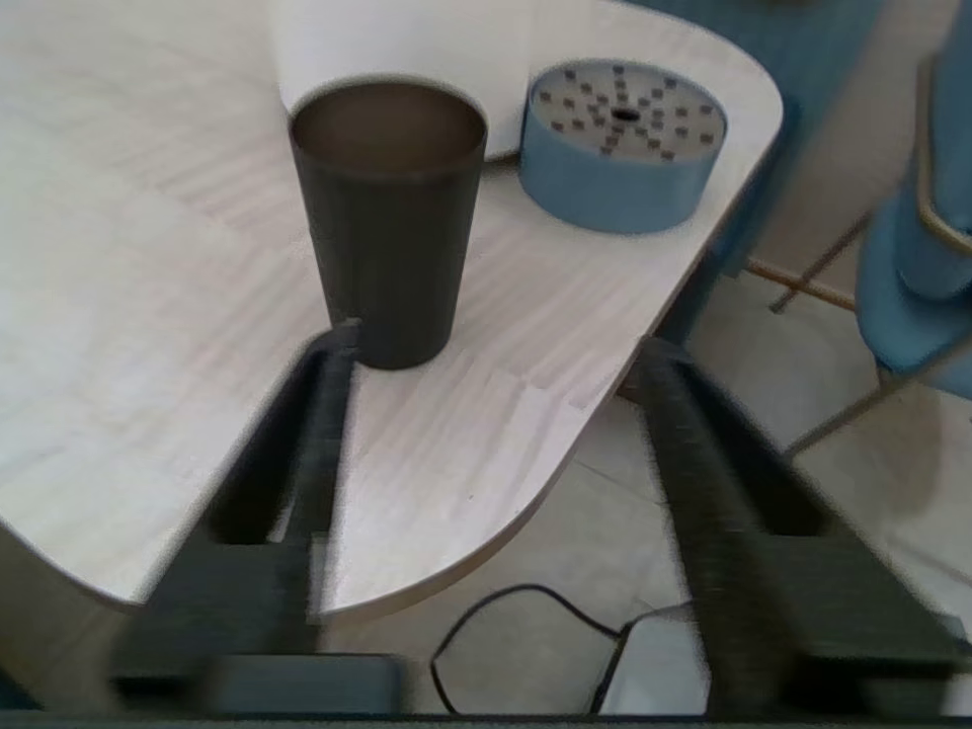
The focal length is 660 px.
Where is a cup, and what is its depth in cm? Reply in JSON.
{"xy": [386, 133], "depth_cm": 31.1}
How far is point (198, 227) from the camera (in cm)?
43.7
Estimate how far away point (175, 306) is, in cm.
38.9
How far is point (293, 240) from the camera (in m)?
0.429
